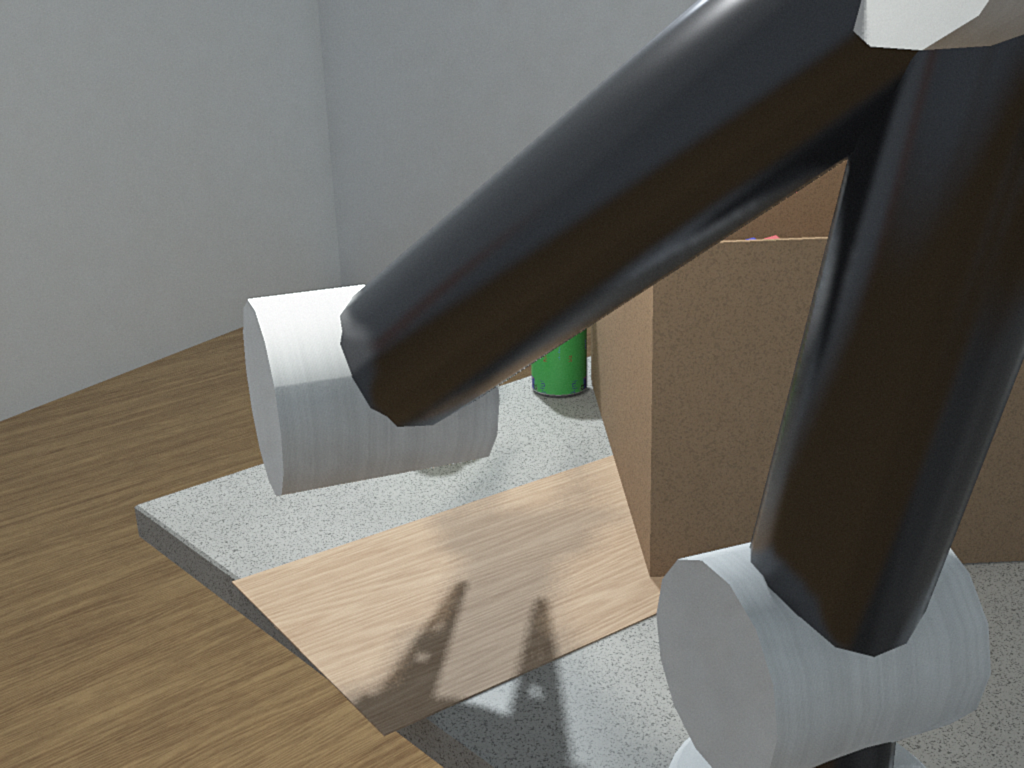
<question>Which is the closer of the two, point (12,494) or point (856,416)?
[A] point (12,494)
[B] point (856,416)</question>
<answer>[B]</answer>
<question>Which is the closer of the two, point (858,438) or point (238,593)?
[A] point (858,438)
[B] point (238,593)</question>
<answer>[A]</answer>
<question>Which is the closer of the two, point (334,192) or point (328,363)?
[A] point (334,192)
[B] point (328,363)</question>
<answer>[B]</answer>
